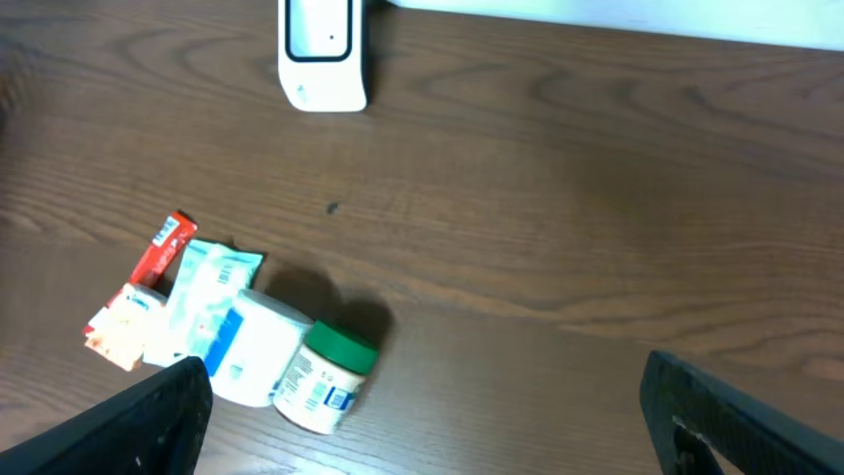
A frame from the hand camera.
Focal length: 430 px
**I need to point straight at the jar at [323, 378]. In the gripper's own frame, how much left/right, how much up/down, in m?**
left: 0.082 metres, down: 0.191 metres

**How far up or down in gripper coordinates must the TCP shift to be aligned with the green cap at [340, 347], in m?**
down: 0.172 metres

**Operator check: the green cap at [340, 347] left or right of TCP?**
left

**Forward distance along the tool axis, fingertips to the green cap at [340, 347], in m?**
0.225 metres

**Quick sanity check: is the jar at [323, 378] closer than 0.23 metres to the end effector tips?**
no

